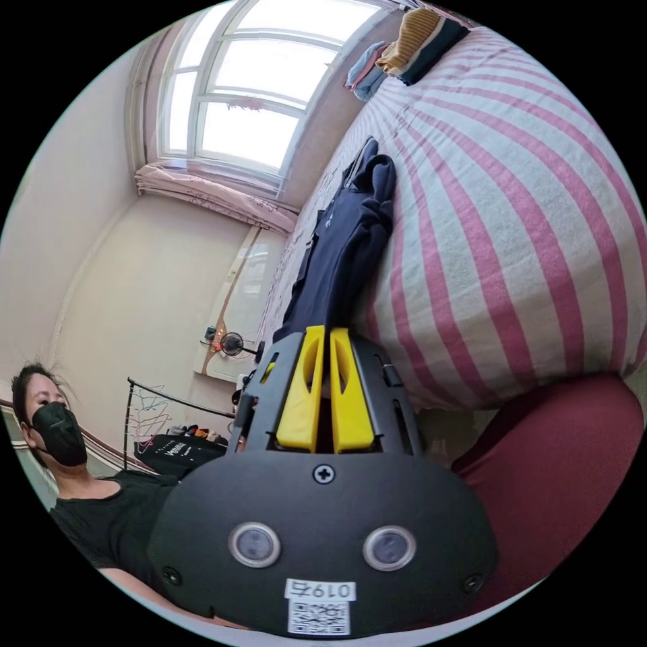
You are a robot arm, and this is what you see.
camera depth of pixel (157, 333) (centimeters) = 186.6
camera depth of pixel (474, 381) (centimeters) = 13.1
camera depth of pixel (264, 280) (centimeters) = 259.6
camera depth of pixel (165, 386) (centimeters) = 177.3
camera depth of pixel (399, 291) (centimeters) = 17.7
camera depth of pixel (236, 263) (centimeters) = 250.7
